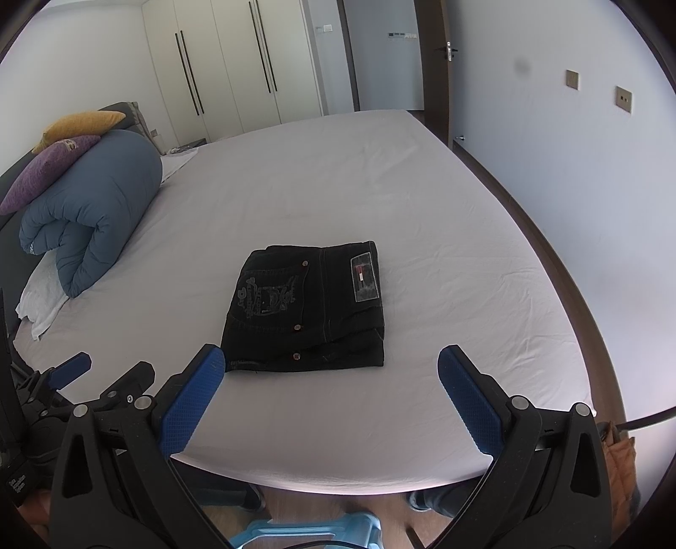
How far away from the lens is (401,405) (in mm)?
320

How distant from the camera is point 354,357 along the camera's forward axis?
0.36 meters

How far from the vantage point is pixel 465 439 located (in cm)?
26.9

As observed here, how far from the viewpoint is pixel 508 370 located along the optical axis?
31.9 centimetres

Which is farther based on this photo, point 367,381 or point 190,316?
point 190,316

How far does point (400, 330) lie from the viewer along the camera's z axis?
1.328 ft

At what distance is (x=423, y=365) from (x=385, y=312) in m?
0.12

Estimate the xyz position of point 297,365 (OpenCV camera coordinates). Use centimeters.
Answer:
(-5.3, 12.1, 36.2)

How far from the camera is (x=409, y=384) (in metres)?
0.34

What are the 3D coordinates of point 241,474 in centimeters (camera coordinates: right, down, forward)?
(-13.5, 28.1, 28.5)

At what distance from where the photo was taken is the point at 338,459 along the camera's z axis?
0.28m

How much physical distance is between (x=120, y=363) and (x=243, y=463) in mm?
399

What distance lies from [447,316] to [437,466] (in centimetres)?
24.3

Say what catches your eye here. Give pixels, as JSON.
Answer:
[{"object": "wall", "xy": [592, 169]}, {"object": "blue stool", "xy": [313, 530]}]

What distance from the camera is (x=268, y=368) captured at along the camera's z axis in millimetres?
363

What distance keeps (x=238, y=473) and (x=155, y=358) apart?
0.30 metres

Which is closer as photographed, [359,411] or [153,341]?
[359,411]
